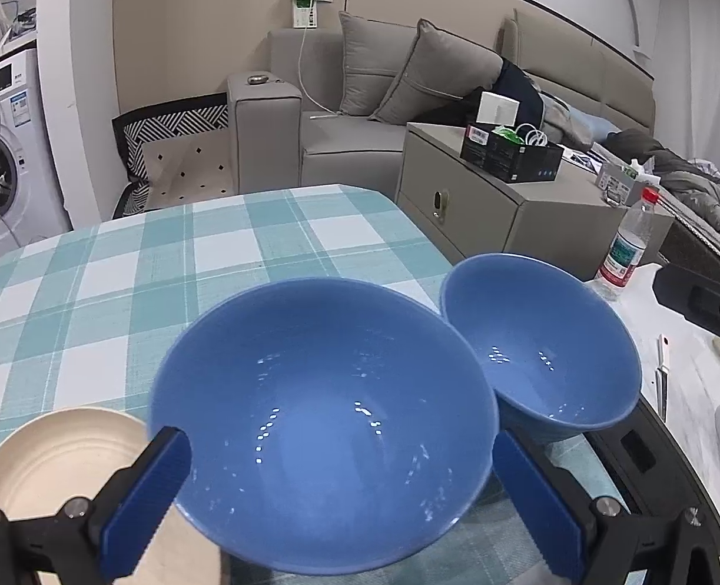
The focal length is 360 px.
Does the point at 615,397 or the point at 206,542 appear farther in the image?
the point at 615,397

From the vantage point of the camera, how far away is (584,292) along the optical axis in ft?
0.90

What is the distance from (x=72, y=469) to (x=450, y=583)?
268mm

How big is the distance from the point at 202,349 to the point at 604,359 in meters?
0.30

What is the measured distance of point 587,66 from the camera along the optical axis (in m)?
1.67

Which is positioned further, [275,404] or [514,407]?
[275,404]

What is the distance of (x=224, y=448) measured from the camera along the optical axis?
0.564 feet

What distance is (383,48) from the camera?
1213mm

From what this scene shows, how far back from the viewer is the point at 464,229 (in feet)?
2.28

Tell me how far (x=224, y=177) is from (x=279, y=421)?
168.3cm

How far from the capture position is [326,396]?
0.749 ft

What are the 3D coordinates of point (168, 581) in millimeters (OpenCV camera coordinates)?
(-109, 163, 135)

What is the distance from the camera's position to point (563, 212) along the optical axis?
56.4cm

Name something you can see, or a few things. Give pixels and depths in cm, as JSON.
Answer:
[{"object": "checked tablecloth", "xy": [110, 298], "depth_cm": 32.5}, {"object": "beige plate", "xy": [51, 463], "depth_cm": 16.6}]

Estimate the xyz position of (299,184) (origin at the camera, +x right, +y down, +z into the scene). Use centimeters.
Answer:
(-17.8, -32.5, 103.8)

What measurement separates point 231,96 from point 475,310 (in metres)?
0.91

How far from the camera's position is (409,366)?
0.704 ft

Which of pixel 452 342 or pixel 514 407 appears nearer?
pixel 514 407
